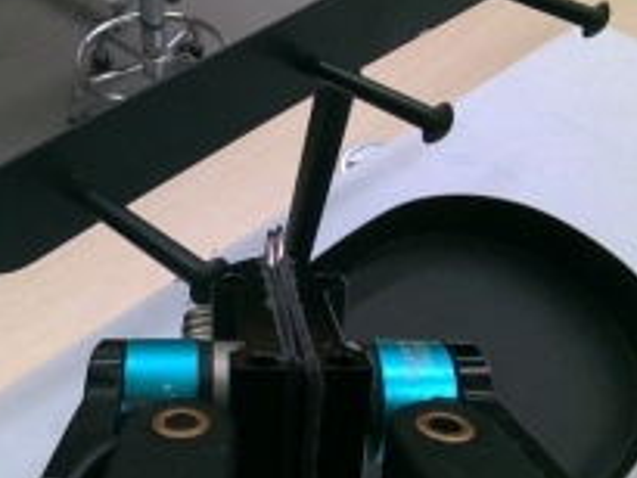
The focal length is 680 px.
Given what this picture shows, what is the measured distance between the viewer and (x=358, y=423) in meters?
0.084

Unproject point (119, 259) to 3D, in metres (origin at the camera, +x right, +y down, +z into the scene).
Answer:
(-0.113, 0.011, 0.373)

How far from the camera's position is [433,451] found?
6.8 cm

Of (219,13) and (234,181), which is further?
(219,13)

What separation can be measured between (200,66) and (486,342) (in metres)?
0.241

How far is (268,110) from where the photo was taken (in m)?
0.168

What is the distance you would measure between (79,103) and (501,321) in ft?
4.255

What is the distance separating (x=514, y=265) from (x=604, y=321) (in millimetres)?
50

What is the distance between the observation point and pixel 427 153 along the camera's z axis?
1.427 ft

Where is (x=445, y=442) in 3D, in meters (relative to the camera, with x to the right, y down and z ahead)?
(0.013, 0.021, 0.070)

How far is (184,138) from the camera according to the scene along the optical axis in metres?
0.149

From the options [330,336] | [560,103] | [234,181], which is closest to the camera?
[330,336]

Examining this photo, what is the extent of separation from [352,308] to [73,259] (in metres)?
0.160

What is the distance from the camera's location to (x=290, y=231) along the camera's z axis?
257 millimetres

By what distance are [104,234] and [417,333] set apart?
0.186 m

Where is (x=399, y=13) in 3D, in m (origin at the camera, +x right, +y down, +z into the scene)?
(0.021, -0.060, 0.192)

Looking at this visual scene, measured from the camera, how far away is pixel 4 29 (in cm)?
168.1

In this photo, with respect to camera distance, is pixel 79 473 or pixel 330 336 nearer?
pixel 79 473

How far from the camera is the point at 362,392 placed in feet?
0.273

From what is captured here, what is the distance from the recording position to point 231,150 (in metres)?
0.451

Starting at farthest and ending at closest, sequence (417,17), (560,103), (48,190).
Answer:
(560,103)
(417,17)
(48,190)

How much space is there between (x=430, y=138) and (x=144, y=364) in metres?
0.088

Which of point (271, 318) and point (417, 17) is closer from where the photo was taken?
point (271, 318)
